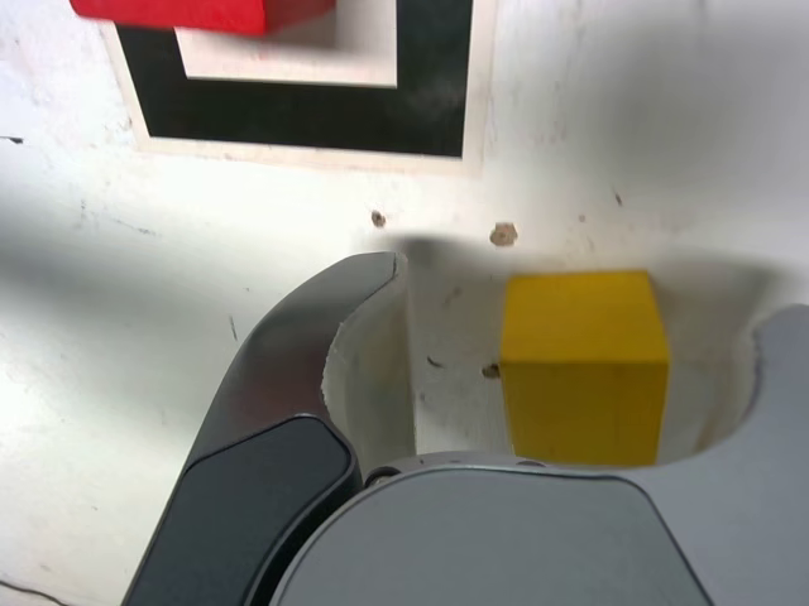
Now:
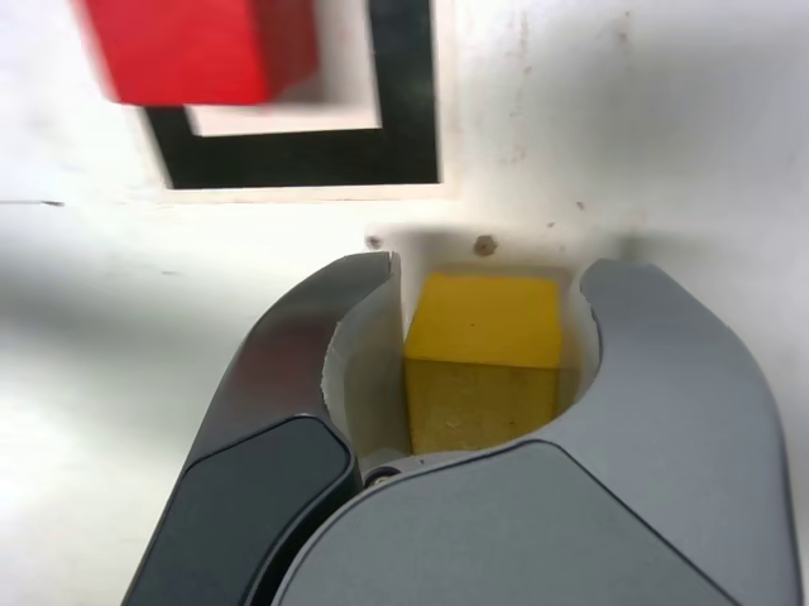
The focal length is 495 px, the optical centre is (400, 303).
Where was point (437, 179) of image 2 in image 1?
[459, 154]
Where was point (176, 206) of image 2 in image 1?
[157, 156]
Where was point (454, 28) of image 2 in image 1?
out of view
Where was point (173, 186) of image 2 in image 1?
[153, 132]
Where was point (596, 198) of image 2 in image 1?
[637, 193]
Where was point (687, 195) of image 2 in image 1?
[742, 199]
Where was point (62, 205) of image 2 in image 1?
[23, 142]
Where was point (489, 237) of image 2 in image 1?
[510, 225]
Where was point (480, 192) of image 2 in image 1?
[506, 173]
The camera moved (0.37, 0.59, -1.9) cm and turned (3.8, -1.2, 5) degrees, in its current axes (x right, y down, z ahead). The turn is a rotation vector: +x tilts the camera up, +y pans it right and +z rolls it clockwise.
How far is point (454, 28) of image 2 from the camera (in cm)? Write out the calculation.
In image 1: out of view, so can't triangulate
Depth ≈ 13.1 cm
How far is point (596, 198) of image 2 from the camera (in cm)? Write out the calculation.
In image 1: (637, 193)
Lens distortion: small
Corrected for the turn = (637, 193) rotated by (-3.8, 1.2, -5) degrees = (637, 206)
Shift in x = 637 − 596 = 41 px
Pixels from centre = 637 − 400 = 237 px
Depth = (focal length × move right − pixels from centre × move ahead) / shift = (495 × 0.37 − 237 × (-1.9)) / 41 = (183.15 − (-450.3)) / 41 = 633.45 / 41 = 15.5 cm
